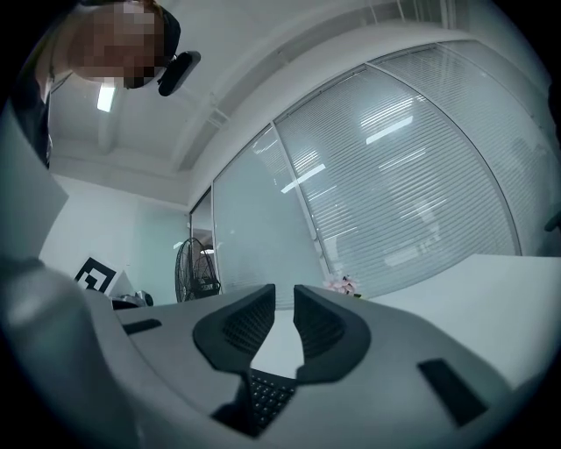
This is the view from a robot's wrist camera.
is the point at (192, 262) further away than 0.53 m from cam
Yes
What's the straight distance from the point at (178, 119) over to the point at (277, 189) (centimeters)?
Approximately 205.4 cm
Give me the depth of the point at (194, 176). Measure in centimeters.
Approximately 202.2 cm
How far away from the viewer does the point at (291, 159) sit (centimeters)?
Approximately 86.1 cm
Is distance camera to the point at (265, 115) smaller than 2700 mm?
Yes
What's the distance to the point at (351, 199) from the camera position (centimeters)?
Approximately 60.1 cm
